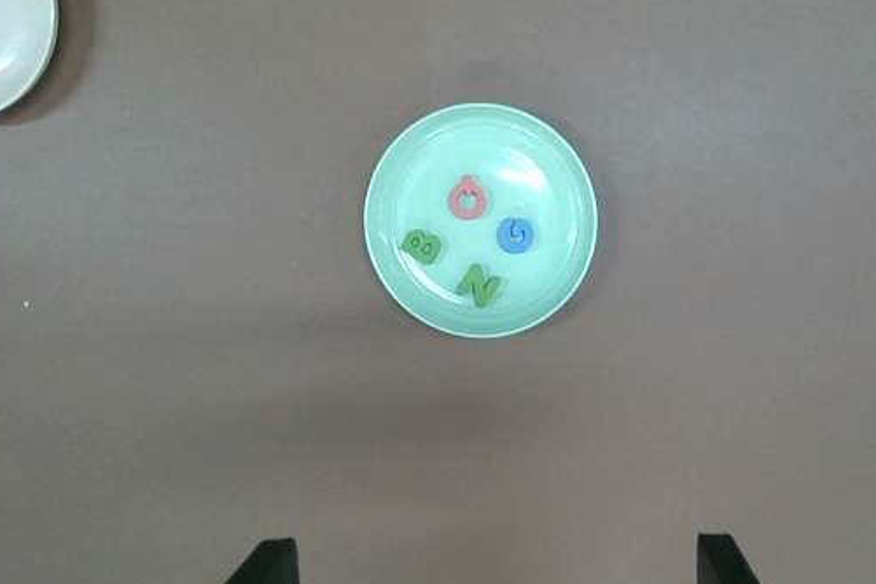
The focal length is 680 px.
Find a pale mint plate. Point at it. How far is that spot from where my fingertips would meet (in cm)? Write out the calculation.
Where the fingertips would meet: pixel (497, 548), depth ≈ 16.4 cm
Pale mint plate: pixel (549, 168), depth ≈ 58.6 cm
Ahead = object depth − fingertip depth = 58.6 − 16.4 = 42.2 cm
Right of the fingertips ≈ 1.7 cm
Down from the fingertips ≈ -17.5 cm
Distance = √(ahead² + right² + down²) = √(42.2² + 1.7² + (-17.5)²) = 45.7 cm
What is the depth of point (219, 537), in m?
0.648
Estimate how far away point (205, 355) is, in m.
0.622
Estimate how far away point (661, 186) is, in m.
0.591
